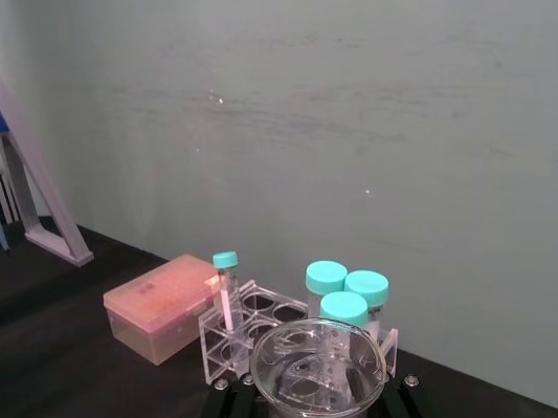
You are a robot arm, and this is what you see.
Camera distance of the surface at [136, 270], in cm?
~58.8 centimeters.
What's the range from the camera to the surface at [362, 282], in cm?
~31.6 centimeters.
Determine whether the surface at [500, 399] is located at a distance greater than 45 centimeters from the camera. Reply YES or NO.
NO.
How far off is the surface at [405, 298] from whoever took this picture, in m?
~0.718 meters.
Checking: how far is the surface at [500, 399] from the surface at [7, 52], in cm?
~148.8 centimeters.
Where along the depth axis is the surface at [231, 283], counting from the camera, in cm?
~36.6 centimeters.
